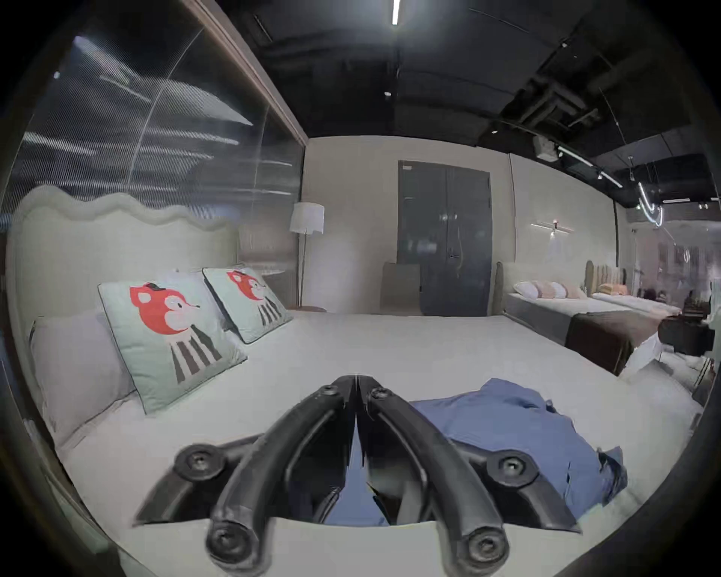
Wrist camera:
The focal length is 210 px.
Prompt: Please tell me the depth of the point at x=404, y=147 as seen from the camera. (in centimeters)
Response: 264.8 cm

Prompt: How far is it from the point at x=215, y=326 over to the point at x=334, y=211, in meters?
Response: 2.507 m

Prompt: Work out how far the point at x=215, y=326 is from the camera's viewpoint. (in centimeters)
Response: 60.8 cm

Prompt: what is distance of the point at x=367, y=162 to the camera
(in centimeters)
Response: 271.5 cm

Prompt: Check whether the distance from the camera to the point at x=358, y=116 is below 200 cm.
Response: No

